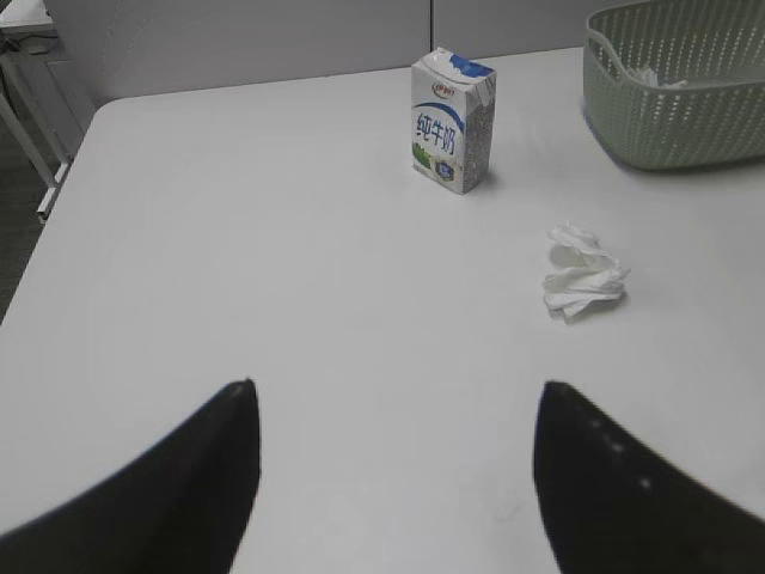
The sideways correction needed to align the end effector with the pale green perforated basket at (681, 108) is 22.7 cm right.
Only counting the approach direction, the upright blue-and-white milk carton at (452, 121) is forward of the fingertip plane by 37.7 cm.
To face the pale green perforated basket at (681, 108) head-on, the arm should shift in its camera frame up.
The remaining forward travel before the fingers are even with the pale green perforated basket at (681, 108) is 37.3 cm.
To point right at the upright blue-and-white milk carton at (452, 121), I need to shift 5.1 cm right and 1.3 cm up.
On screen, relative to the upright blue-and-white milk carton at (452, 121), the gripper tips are lower.
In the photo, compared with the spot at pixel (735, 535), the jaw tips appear higher.
